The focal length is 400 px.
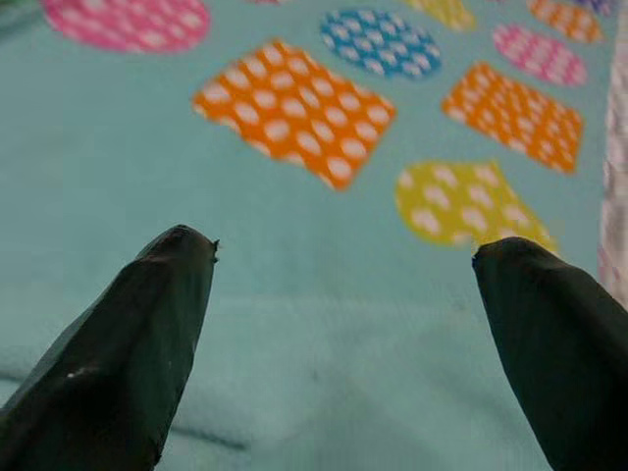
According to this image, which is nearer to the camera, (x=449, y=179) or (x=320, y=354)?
(x=320, y=354)

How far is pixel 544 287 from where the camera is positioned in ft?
0.242

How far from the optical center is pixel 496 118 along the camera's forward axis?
39.1 centimetres

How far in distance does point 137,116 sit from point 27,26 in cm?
12.5

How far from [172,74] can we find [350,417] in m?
0.273

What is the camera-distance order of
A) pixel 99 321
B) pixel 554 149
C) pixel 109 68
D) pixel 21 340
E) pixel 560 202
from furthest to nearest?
pixel 554 149 → pixel 560 202 → pixel 109 68 → pixel 21 340 → pixel 99 321

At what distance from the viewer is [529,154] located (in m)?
0.365

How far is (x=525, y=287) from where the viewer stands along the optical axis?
7.9cm

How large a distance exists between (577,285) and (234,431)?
146mm

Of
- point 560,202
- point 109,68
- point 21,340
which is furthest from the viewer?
point 560,202

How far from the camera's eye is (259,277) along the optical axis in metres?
0.216

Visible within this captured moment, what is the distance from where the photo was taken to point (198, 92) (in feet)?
0.982

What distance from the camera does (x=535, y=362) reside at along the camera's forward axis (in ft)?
0.252

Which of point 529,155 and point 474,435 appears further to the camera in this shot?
point 529,155

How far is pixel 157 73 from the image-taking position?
0.302 m

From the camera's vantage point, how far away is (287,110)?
1.025 ft

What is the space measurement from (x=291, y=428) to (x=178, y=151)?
0.591 feet

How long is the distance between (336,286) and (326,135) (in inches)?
5.24

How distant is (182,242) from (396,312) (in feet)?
0.529

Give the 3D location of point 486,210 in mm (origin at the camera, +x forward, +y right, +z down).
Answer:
(300, 130, -18)

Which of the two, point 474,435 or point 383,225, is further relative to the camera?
point 383,225

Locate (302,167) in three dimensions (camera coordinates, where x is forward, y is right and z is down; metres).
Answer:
(0.278, -0.008, -0.046)

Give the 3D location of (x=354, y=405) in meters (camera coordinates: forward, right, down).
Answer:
(0.186, 0.019, 0.080)
